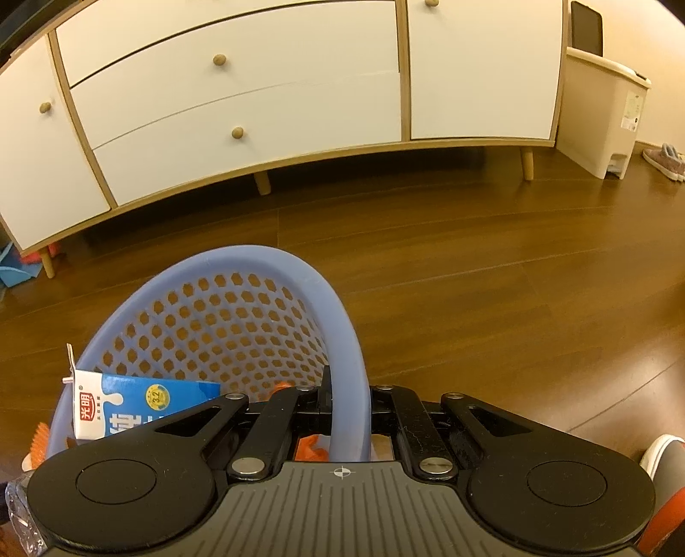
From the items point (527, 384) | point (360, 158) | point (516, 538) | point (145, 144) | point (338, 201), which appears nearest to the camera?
point (516, 538)

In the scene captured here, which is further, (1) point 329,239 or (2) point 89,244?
(2) point 89,244

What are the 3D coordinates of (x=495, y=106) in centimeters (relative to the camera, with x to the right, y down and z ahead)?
(31.2, -36.9, 49.0)

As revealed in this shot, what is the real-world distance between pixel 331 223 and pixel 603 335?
1.696ft

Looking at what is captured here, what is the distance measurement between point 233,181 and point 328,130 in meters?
0.369

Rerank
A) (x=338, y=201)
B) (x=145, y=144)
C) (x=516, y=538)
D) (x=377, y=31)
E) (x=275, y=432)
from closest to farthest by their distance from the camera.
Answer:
(x=516, y=538) → (x=275, y=432) → (x=377, y=31) → (x=145, y=144) → (x=338, y=201)

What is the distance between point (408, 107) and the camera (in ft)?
1.605

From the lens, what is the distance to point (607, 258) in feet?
1.518

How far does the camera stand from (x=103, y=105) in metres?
0.378

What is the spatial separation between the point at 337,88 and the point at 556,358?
53.0cm

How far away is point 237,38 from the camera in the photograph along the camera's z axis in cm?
36.2

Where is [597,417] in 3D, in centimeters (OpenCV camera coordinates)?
(33.0, 15.5, 28.1)

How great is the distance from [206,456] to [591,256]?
67.6cm

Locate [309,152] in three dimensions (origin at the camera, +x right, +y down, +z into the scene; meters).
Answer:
(-0.048, -0.255, 0.533)

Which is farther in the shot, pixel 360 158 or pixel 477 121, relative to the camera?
pixel 360 158

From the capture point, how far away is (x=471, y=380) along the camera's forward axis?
35.0 centimetres

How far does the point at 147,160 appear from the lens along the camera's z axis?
48.0cm

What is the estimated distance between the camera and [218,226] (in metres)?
0.640

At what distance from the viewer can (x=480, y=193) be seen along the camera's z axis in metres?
0.630

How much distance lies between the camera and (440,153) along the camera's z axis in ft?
2.502

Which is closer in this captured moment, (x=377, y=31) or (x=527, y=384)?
(x=527, y=384)

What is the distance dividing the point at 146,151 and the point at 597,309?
82.4 centimetres

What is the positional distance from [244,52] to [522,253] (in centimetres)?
57.7
